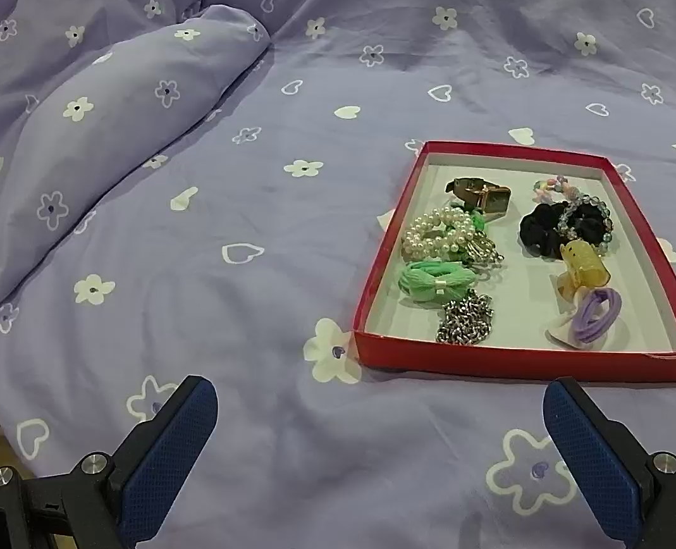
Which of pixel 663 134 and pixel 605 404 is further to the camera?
pixel 663 134

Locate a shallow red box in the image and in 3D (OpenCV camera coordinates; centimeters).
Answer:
(525,362), at (9.6, 4.6, 18.2)

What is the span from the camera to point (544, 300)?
9.43 inches

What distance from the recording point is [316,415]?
0.671ft

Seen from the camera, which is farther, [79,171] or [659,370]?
[79,171]

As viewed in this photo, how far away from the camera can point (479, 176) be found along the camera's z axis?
1.275 ft

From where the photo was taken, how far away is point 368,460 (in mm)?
180

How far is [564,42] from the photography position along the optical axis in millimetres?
468

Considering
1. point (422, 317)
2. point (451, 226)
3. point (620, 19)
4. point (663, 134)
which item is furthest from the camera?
point (620, 19)

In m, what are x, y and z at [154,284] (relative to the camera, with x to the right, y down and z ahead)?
(-0.156, 0.009, 0.307)

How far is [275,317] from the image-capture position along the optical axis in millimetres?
262

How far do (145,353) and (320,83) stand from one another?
1.652 ft

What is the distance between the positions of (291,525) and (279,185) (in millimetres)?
328

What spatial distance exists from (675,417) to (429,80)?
0.550 m

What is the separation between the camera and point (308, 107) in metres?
0.547

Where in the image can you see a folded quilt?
[49, 75]

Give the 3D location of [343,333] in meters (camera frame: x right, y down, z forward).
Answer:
(0.003, 0.036, 0.241)

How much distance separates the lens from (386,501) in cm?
16.0

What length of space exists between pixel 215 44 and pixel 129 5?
0.269 metres

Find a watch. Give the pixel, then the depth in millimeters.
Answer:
(482, 193), 310 millimeters
